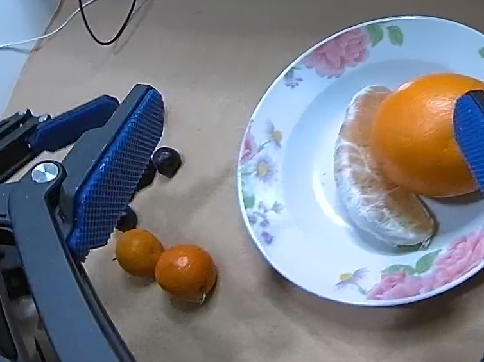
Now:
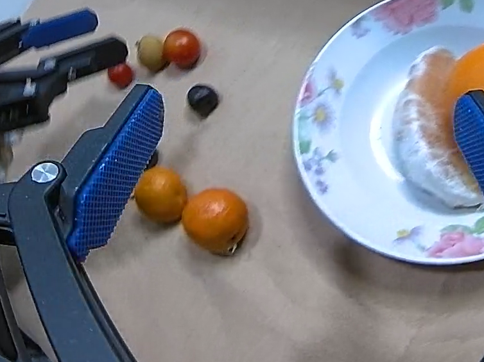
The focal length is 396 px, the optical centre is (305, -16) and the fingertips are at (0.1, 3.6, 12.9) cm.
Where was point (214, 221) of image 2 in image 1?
[186, 272]
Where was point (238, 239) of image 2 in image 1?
[207, 288]
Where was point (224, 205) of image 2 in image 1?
[194, 258]
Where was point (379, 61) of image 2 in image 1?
[315, 108]
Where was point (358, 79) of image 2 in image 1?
[296, 129]
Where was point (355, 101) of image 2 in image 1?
[295, 151]
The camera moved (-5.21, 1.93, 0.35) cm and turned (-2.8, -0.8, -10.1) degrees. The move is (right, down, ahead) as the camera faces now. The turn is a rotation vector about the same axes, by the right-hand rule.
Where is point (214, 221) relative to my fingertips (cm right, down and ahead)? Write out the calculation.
Match in image 1: (186, 272)
Lens distortion: too large to triangulate
Estimated depth ≈ 18.3 cm
Right of the camera ≈ -5.0 cm
Down from the camera ≈ 13.0 cm
From the fingertips = (right, down, depth) - fingertips = (-5.0, 13.0, 18.3) - (0.1, 3.6, 12.9) = (-5.1, 9.4, 5.4) cm
Between the fingers? no
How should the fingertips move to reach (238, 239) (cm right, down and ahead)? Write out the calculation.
Match in image 1: (207, 288)
Lens distortion: too large to triangulate
Estimated depth ≈ 19.2 cm
Right of the camera ≈ -3.9 cm
Down from the camera ≈ 14.8 cm
From the fingertips = (right, down, depth) - fingertips = (-3.9, 14.8, 19.2) - (0.1, 3.6, 12.9) = (-4.0, 11.2, 6.3) cm
Between the fingers? no
